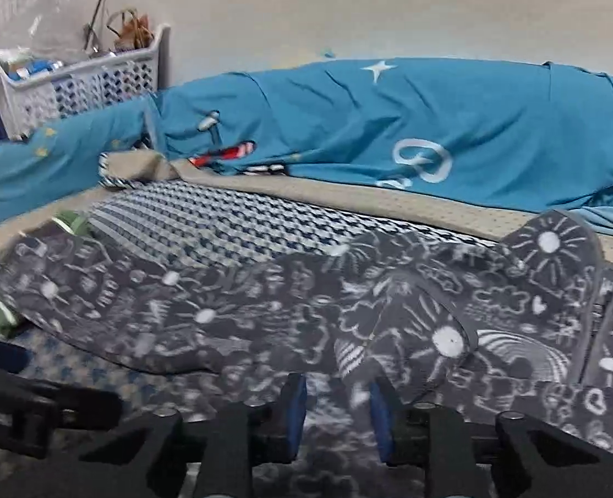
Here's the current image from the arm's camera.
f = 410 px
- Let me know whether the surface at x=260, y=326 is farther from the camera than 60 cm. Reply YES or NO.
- NO
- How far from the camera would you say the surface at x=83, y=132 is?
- approx. 67.7 cm
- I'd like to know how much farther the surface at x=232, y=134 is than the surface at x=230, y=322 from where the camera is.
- approx. 37.1 cm
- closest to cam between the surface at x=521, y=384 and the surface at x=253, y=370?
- the surface at x=521, y=384
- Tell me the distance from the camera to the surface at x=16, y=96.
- approx. 63.4 cm
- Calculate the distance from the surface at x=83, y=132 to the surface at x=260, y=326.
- approx. 63.0 cm
